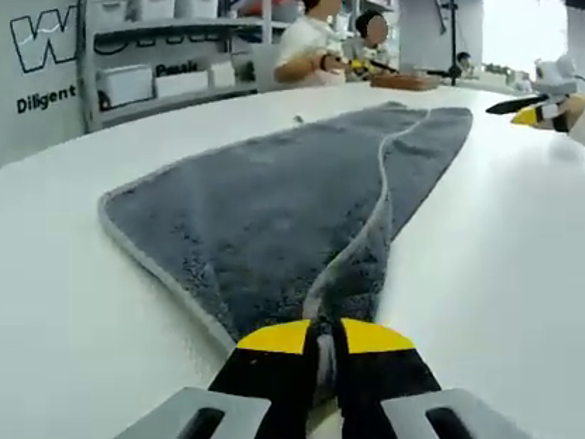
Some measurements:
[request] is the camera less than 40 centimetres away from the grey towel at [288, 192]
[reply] Yes
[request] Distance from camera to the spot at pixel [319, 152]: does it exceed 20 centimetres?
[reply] Yes
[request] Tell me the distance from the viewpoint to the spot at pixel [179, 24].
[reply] 163.6 centimetres
